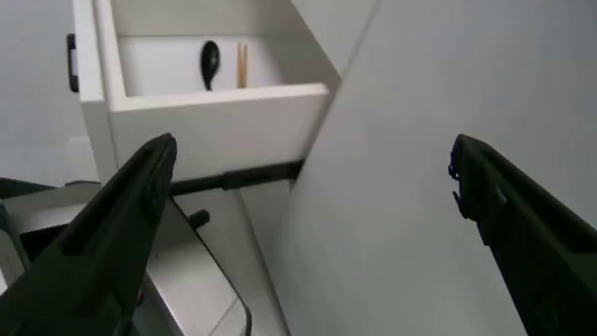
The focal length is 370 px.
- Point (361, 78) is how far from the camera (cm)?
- Depth: 36.0 cm.
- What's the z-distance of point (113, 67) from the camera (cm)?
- Depth: 34.7 cm.
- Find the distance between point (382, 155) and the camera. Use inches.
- I'd say 13.6 in.
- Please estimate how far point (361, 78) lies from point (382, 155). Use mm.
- Close to 79 mm.
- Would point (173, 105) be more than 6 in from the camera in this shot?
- Yes.
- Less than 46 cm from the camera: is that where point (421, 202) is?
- Yes.
